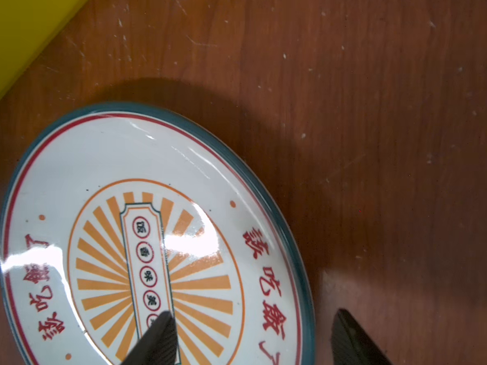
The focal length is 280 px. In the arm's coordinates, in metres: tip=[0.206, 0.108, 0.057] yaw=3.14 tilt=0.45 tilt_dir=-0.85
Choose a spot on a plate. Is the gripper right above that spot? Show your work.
Plate: pixel (149, 269)
Spot straight below the gripper: (273, 276)
Error right in the picture: about -0.075 m
Error up in the picture: about -0.012 m, after correcting for the viewing angle (in raw pixels, the point is above the landing spot)
Picture right, in the arm's axes = (cos(yaw), sin(yaw)) = (cos(3.14), sin(3.14)) = (-1.000, 0.002)
Picture up, in the arm's axes = (-sin(yaw), cos(yaw)) = (-0.002, -1.000)
Move = error right * picture right + error up * picture up = -0.075 * (-1.000, 0.002) + (-0.012) * (-0.002, -1.000) = (0.075, 0.012) m
Target = tip + move = (0.206, 0.108) + (0.075, 0.012) = (0.281, 0.120) m
Distance to move = sqrt(0.075^2 + 0.012^2) = 0.076 m
Lined up (within 0.02 m)? 0.076 >= 0.02, so no
